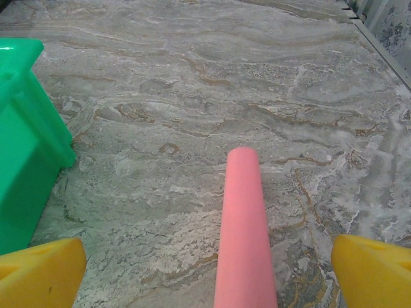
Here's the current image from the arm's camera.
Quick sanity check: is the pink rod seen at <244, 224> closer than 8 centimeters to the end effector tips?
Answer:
Yes.
